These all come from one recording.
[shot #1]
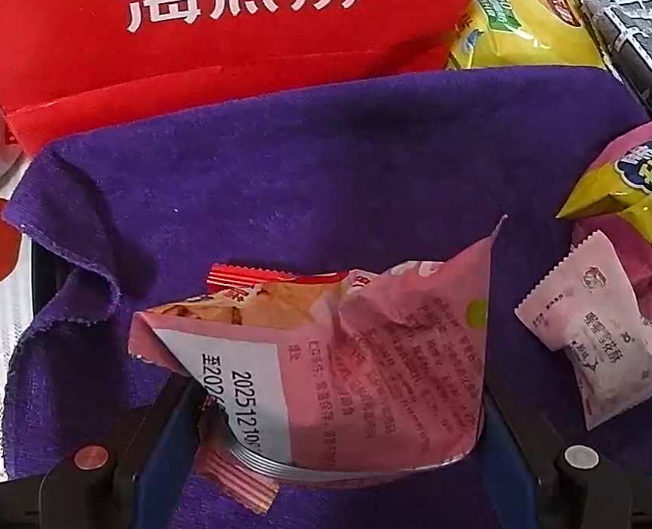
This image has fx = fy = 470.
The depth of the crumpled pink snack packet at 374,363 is 3.6 in.
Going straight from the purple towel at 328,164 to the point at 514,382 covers 5.1 in.
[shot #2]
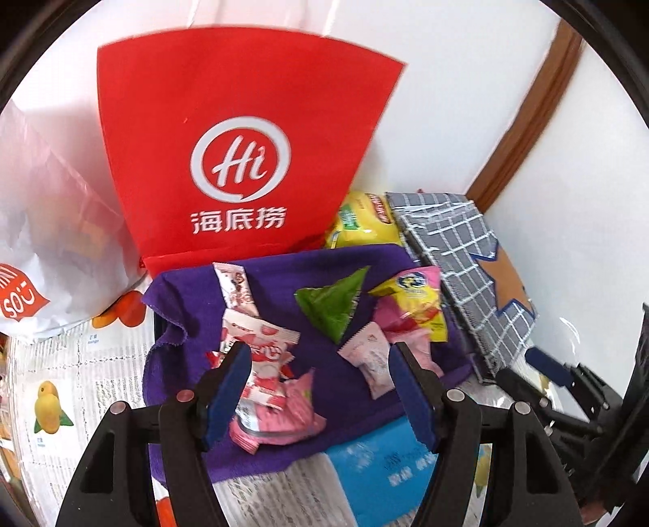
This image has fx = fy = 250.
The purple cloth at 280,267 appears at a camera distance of 11.4 in.
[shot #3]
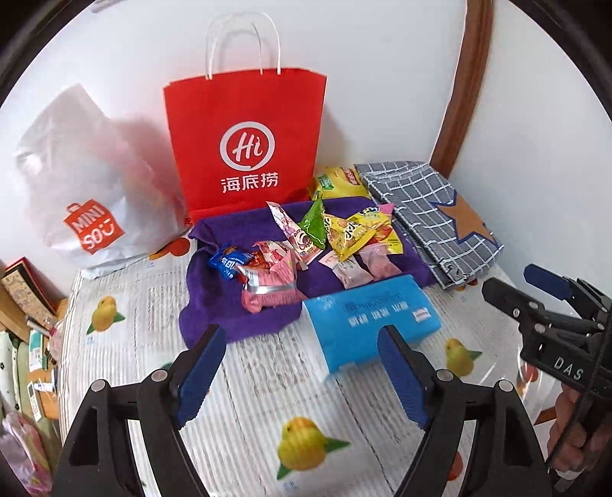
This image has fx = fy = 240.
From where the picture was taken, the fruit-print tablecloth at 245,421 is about 8.4 in away.
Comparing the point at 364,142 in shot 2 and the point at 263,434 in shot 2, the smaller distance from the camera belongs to the point at 263,434 in shot 2.
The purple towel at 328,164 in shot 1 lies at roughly 8.7 in from the camera.
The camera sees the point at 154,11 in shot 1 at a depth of 5.9 in.
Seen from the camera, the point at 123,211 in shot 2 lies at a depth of 6.5 in.
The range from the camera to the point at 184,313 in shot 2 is 9.5 in.
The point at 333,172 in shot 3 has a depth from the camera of 18.9 in.
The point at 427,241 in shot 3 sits 14.0 in from the camera.
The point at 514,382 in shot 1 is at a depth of 7.2 in.
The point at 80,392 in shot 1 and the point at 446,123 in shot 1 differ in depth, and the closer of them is the point at 80,392 in shot 1.
